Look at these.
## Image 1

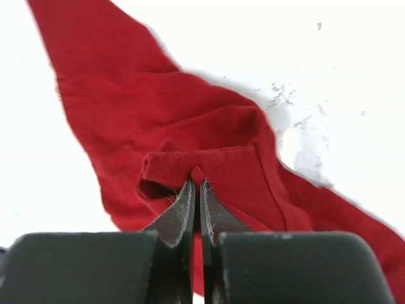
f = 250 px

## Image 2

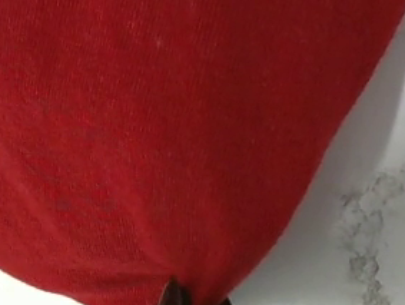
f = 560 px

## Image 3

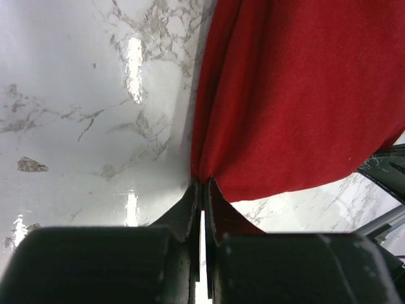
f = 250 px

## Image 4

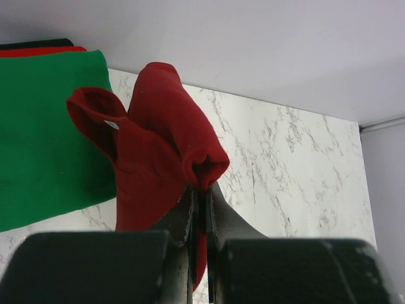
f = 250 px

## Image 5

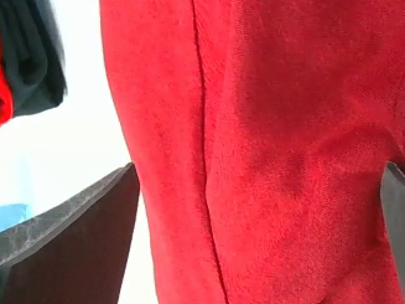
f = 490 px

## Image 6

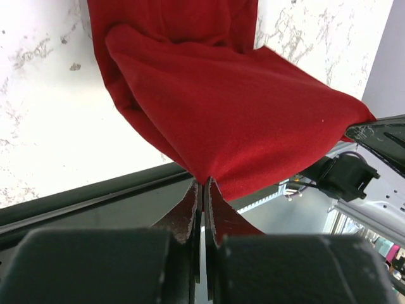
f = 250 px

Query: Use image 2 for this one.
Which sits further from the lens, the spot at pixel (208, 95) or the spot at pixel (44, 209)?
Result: The spot at pixel (44, 209).
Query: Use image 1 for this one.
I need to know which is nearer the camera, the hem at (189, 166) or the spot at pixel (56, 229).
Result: The hem at (189, 166).
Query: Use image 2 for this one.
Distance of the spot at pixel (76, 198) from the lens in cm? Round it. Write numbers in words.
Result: Fourteen centimetres.
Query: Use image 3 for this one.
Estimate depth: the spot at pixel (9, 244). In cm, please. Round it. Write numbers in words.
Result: Eleven centimetres.
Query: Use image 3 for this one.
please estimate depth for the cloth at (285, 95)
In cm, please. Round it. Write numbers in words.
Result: Fourteen centimetres.
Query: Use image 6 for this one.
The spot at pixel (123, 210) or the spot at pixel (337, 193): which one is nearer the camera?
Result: The spot at pixel (123, 210).
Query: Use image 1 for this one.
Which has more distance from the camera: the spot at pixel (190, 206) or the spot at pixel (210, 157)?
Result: The spot at pixel (210, 157).
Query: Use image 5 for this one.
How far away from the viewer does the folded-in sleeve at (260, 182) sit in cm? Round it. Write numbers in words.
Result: Fifteen centimetres.
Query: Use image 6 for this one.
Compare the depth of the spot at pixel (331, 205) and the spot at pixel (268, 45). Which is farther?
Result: The spot at pixel (331, 205).
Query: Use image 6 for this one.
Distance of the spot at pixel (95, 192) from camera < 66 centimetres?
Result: Yes.
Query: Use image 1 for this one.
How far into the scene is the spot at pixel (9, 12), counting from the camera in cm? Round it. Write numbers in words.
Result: Thirty-one centimetres.
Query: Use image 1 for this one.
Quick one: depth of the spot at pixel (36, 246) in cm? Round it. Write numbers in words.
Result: Three centimetres.
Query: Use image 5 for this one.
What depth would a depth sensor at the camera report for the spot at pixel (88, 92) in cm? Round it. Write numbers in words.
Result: Thirty-nine centimetres.
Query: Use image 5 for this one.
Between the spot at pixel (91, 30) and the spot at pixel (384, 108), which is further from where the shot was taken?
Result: The spot at pixel (91, 30).
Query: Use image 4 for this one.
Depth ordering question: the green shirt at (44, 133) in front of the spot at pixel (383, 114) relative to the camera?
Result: Yes.
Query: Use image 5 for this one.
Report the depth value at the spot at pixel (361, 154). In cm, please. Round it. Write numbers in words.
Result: Fourteen centimetres.
